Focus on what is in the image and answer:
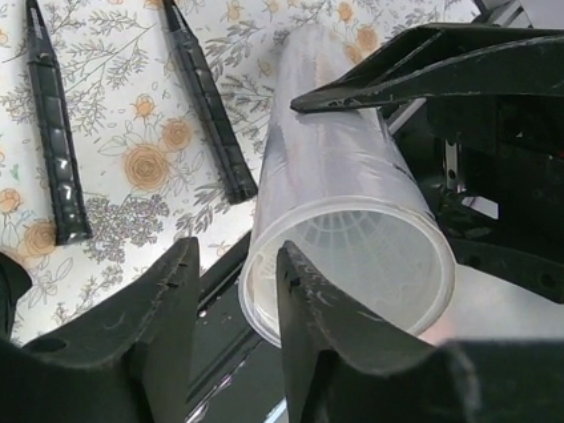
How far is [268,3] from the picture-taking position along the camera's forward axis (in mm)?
522

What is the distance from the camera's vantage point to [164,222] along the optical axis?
1.501 feet

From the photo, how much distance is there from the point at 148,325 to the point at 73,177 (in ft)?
1.15

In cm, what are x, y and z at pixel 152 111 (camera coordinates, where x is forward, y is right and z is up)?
(45.6, -11.7, 9.0)

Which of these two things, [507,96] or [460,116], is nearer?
[507,96]

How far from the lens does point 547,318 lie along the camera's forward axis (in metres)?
0.72

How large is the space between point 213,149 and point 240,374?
0.687 ft

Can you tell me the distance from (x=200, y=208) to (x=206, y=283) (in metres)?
0.07

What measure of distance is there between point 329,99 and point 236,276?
0.28 m

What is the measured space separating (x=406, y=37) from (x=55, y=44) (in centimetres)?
30.0

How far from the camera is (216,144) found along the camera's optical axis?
18.44 inches

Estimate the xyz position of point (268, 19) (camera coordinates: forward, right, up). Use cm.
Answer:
(52.1, -1.5, 19.7)

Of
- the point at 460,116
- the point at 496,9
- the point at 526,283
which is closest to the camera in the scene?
the point at 526,283

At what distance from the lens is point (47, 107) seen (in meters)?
0.39

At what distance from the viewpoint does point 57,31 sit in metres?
0.42

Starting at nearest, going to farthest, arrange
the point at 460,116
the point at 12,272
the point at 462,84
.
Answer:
1. the point at 462,84
2. the point at 460,116
3. the point at 12,272

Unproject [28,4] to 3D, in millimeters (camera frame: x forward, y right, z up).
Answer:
(392, -204, 166)

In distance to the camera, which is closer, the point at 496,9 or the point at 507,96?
the point at 507,96

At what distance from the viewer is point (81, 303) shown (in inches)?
16.50

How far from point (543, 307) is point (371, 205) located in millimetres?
643

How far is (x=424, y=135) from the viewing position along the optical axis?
0.58 metres

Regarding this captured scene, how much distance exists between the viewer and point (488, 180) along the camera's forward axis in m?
0.28
